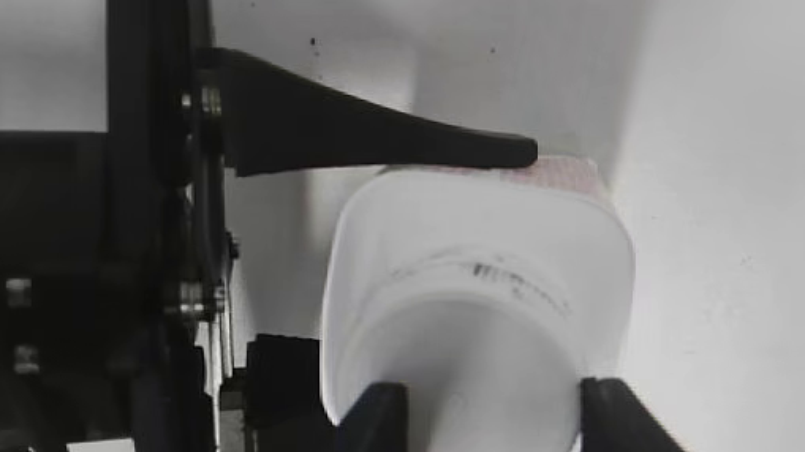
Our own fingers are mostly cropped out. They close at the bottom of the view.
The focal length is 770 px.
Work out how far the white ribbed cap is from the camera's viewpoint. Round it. I'd estimate 5 inches.
